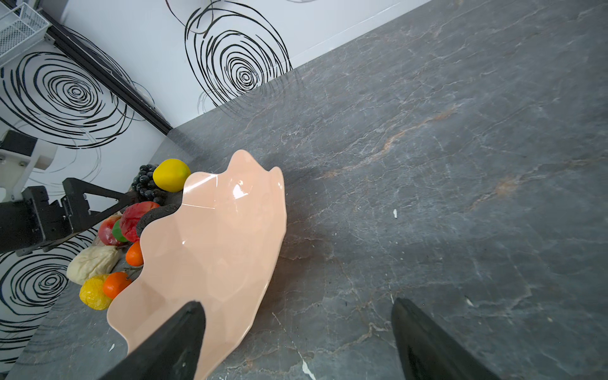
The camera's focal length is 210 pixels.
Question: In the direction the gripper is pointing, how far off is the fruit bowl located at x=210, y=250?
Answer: Roughly 161 mm

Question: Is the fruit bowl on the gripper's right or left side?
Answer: Left

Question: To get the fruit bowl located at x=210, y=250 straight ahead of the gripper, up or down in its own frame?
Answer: Down

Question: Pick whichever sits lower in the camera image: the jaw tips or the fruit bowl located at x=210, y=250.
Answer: The jaw tips

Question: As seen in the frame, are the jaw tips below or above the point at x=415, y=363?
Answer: Above

